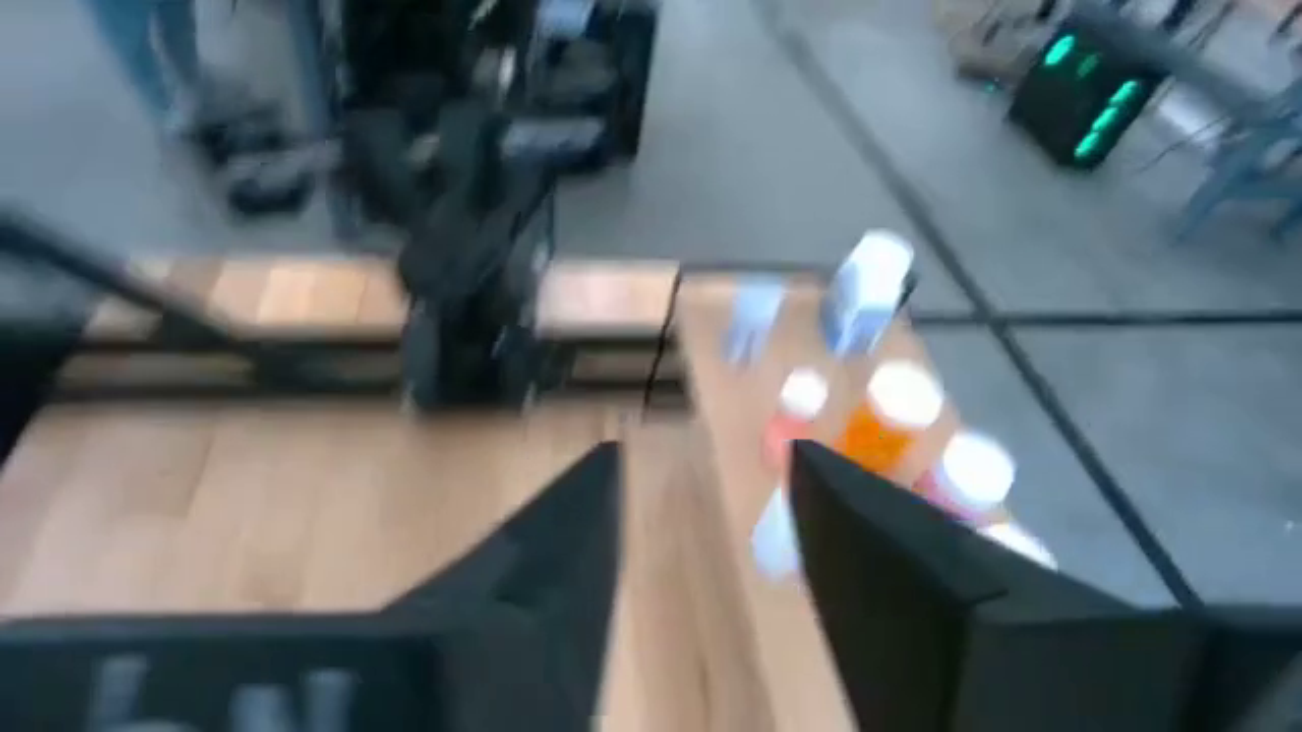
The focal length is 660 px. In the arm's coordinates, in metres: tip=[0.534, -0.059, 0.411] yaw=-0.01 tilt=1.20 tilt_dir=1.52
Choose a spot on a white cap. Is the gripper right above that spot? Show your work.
White cap: pixel (802, 397)
Where the gripper would land: below the picture
Gap right in the picture ≈ 0.101 m
Gap up in the picture ≈ 0.209 m
Picture right, in the arm's axes = (cos(yaw), sin(yaw)) = (cos(-0.01), sin(-0.01)) = (1.000, -0.010)
Picture up, in the arm's axes = (-sin(yaw), cos(yaw)) = (0.010, 1.000)
Move = gap right × picture right + gap up × picture up = 0.101 × (1.000, -0.010) + 0.209 × (0.010, 1.000) = (0.103, 0.208) m
Goal = tip + move = (0.534, -0.059) + (0.103, 0.208) = (0.637, 0.149) m
Distance to move = √(0.103² + 0.208²) = 0.232 m
Lined up (within 0.02 m)? 0.232 ≥ 0.02, so no
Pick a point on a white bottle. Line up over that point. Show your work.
White bottle: pixel (861, 301)
Where the gripper would land: below the picture
Gap right in the picture ≈ 0.159 m
Gap up in the picture ≈ 0.307 m
Picture right, in the arm's axes = (cos(yaw), sin(yaw)) = (cos(-0.01), sin(-0.01)) = (1.000, -0.010)
Picture up, in the arm's axes = (-sin(yaw), cos(yaw)) = (0.010, 1.000)
Move = gap right × picture right + gap up × picture up = 0.159 × (1.000, -0.010) + 0.307 × (0.010, 1.000) = (0.162, 0.305) m
Goal = tip + move = (0.534, -0.059) + (0.162, 0.305) = (0.696, 0.246) m
Distance to move = √(0.162² + 0.305²) = 0.345 m
Lined up to begin with (within 0.02 m)? 0.345 ≥ 0.02, so no
